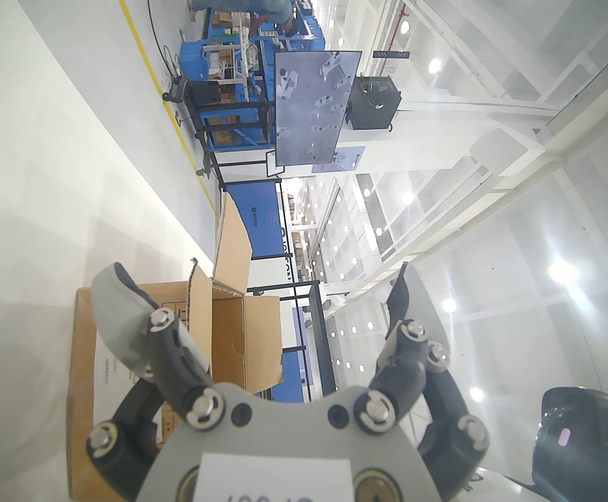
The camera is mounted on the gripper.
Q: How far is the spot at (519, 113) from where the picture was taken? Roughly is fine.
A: ~327 cm.
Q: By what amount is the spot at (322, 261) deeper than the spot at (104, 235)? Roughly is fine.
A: ~609 cm.
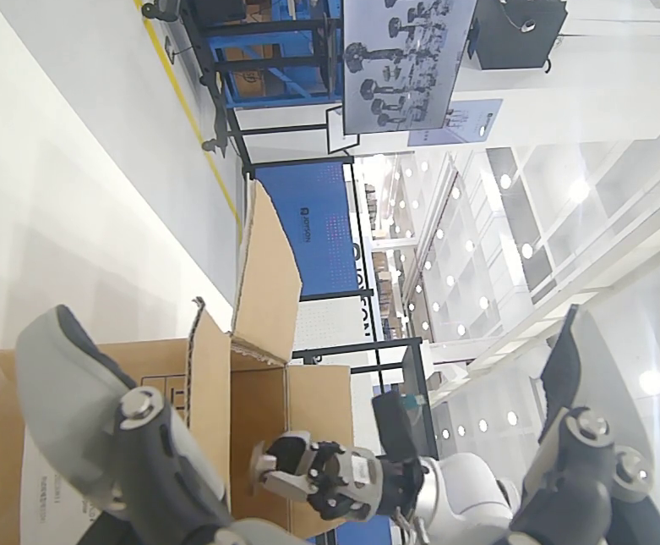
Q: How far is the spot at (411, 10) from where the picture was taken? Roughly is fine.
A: ~240 cm.
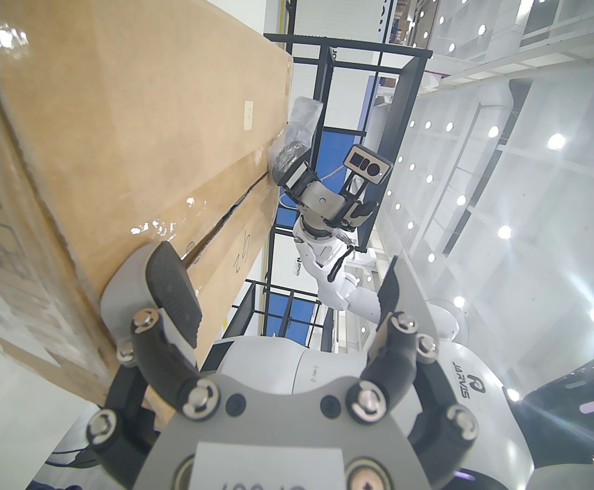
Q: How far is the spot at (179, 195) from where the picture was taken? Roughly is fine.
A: ~11 cm.
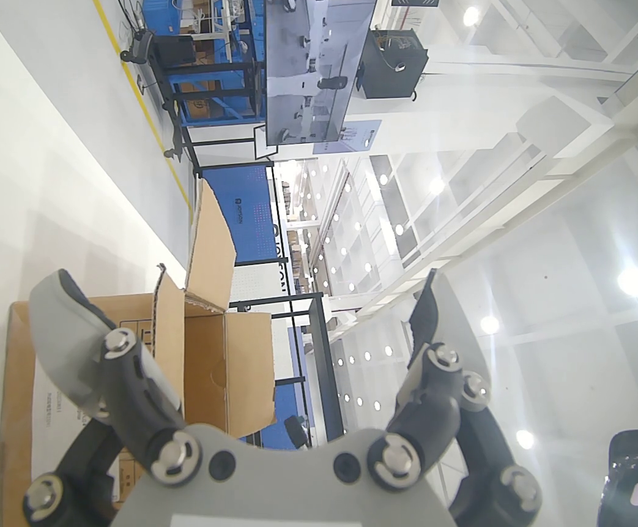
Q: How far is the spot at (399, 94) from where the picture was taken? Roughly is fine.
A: ~324 cm.
